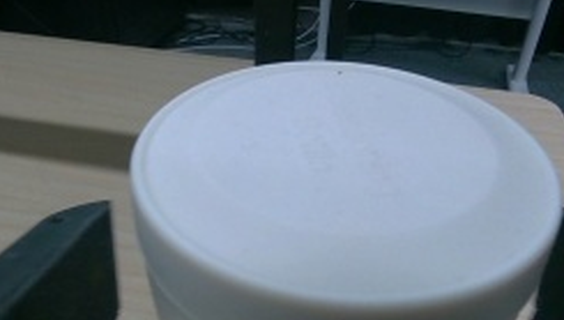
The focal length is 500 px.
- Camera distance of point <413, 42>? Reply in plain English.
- I'd say 8.4 feet.
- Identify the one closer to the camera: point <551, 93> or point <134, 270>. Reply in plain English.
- Point <134, 270> is nearer.
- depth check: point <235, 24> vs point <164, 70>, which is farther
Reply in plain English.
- That's point <235, 24>.
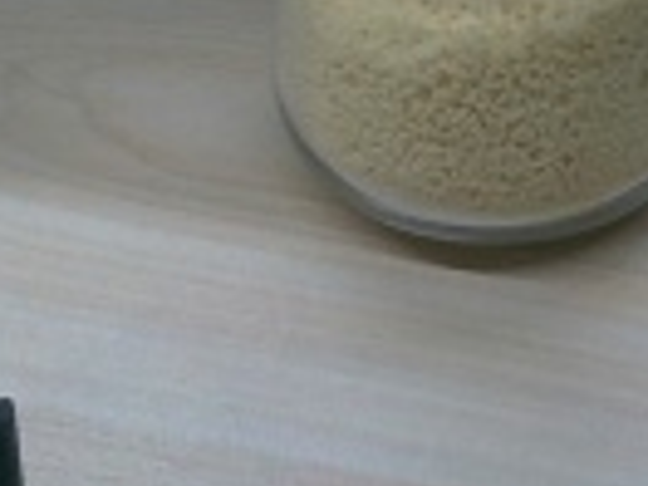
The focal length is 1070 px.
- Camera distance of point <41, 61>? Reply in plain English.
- I'd say 0.9 feet.
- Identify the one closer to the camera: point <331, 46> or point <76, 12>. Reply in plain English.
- Point <331, 46> is nearer.
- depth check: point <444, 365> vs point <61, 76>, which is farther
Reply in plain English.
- That's point <61, 76>.
